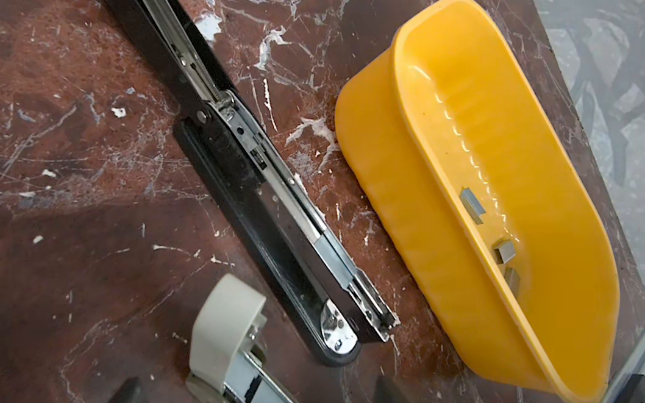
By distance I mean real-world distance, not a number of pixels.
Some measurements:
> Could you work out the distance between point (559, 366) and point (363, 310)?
Best guess: 18.4 centimeters.
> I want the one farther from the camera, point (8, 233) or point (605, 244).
Point (605, 244), by depth.
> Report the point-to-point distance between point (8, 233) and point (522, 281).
Approximately 37.4 centimeters.
